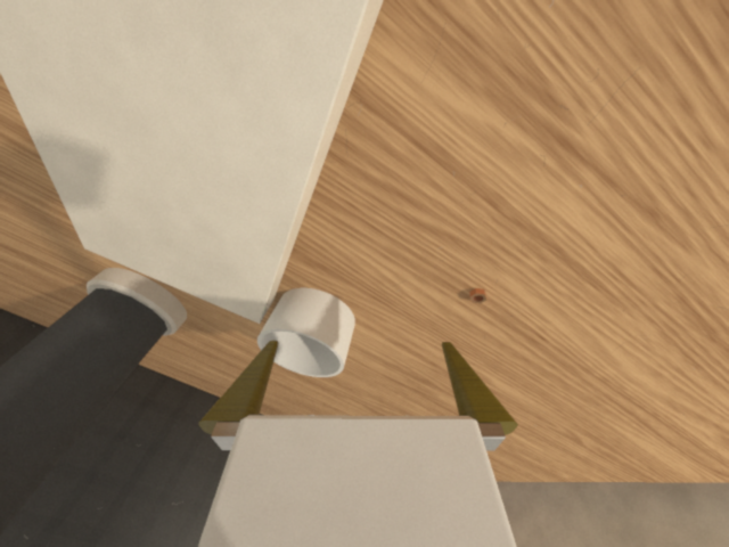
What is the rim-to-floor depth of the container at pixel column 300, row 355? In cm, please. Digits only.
4
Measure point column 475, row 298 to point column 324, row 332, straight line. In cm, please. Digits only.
11
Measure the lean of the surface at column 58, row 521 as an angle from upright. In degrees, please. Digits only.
0
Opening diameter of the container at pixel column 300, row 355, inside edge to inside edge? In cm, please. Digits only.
7
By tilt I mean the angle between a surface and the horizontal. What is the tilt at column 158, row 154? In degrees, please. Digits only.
0
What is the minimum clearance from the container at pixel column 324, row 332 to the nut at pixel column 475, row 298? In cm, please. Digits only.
10
